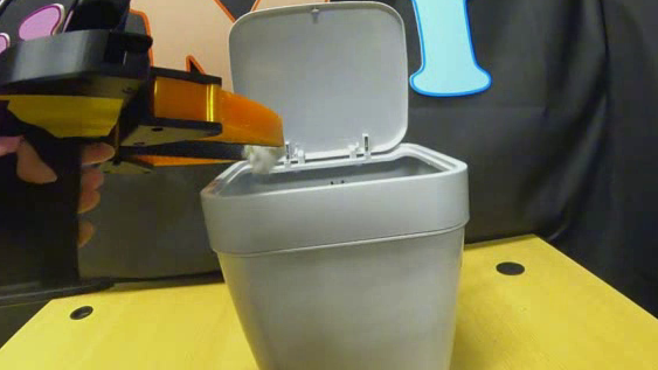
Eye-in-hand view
[request] Does the grey bin located at x=345, y=314 appear closer to the camera than the desk located at x=608, y=361 in this picture?
[reply] yes
[request] Does the point at x=241, y=279 appear closer to the camera than the point at x=563, y=148 in this picture?
[reply] yes
[request] Does the point at x=378, y=97 appear closer to the camera than the point at x=471, y=288 in this picture?
[reply] yes
[request] Does the point at x=565, y=203 appear closer to the camera than the point at x=362, y=355 in this picture?
[reply] no
